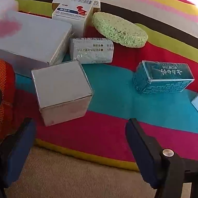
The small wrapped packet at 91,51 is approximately 2.8 cm in width.
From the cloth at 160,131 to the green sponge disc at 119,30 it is 12.0 cm.
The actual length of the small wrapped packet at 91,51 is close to 4.7 cm.
